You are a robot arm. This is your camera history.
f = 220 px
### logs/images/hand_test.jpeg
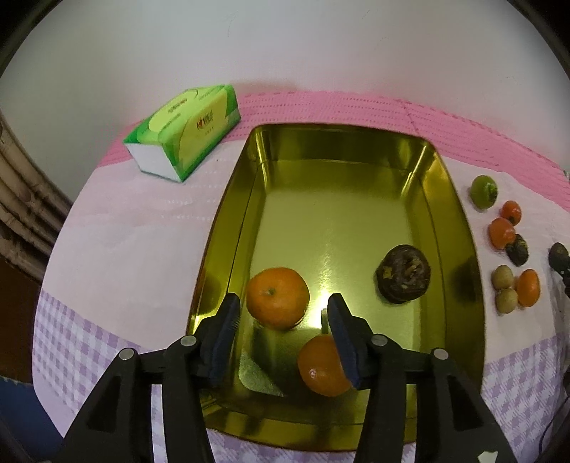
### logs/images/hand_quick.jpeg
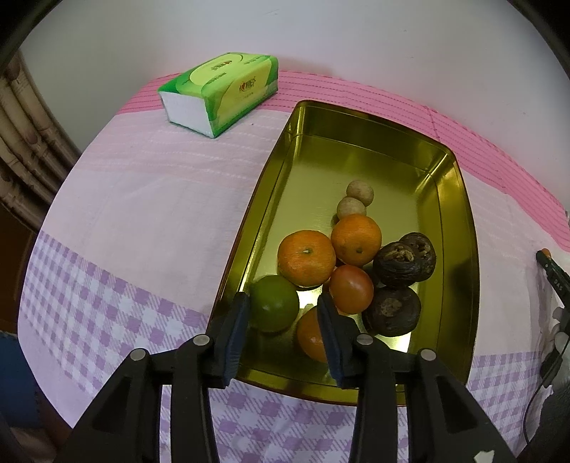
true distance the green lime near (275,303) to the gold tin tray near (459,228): 17.5 cm
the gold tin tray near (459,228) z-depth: 15.3 cm
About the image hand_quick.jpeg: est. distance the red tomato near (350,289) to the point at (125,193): 24.7 cm
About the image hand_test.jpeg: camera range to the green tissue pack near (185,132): 20.0 cm
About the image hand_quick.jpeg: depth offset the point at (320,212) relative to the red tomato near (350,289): 5.5 cm
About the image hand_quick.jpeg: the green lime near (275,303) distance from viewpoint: 12.8 cm
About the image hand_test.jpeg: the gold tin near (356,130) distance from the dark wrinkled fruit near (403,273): 13.4 cm
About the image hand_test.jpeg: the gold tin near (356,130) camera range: 17.8 cm
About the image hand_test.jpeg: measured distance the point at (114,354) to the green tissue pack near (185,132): 23.7 cm
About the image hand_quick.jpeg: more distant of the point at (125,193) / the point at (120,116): the point at (120,116)
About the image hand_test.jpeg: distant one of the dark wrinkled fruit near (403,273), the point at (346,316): the dark wrinkled fruit near (403,273)
